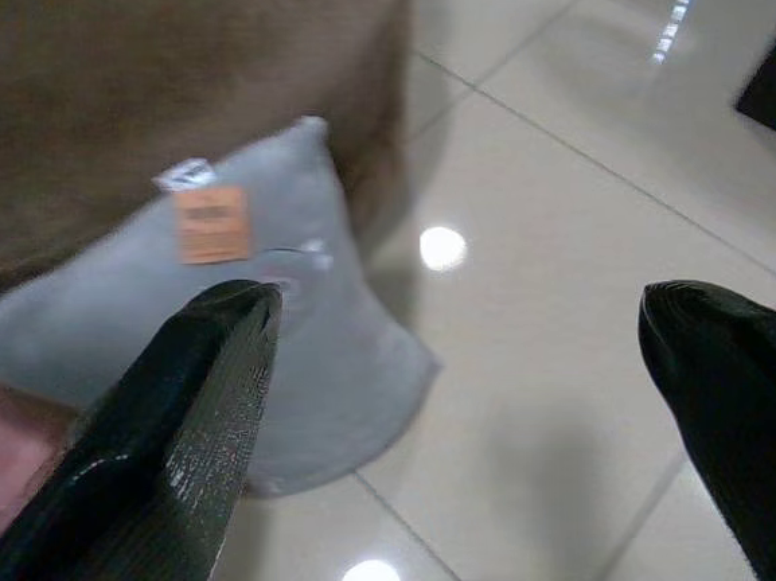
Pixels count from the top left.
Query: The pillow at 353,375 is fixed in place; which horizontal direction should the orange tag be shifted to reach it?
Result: Right.
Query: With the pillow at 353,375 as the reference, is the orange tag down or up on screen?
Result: Up.
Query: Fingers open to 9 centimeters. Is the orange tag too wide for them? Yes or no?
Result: No.
